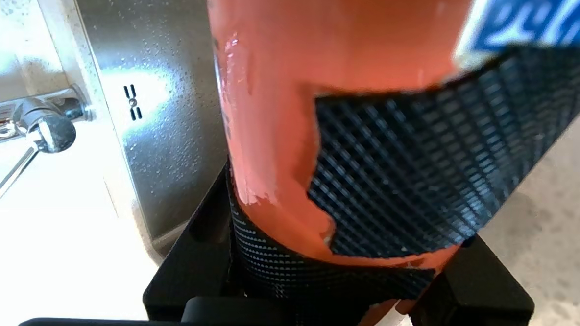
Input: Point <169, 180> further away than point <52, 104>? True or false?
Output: true
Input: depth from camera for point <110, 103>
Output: Estimated at 404 millimetres.
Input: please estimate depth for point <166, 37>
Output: 415 millimetres.
